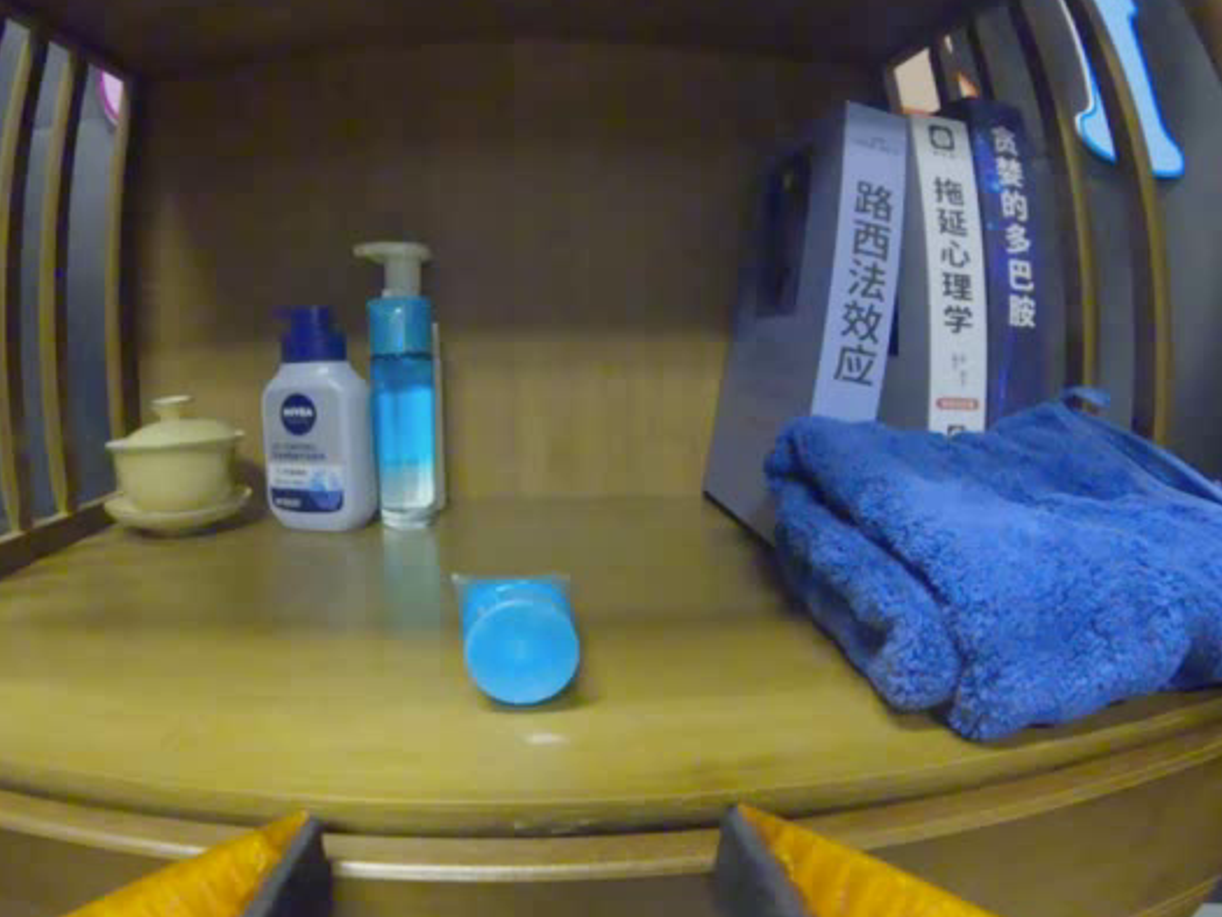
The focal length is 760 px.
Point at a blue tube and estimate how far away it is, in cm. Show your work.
Pixel: (517, 636)
Edge pixels: (462, 642), (578, 642)
Apparent size = 578 - 462 = 116 px
Actual size: about 3.1 cm
Distance = focal length * actual size / apparent size = 760 * 3.1 / 116 = 20.3 cm
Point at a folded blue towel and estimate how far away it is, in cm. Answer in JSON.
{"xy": [1036, 569], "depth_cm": 16.4}
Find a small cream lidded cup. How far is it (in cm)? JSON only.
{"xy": [175, 464], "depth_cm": 39.8}
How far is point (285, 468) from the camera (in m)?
0.422
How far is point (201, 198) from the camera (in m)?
0.443
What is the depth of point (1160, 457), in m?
0.221
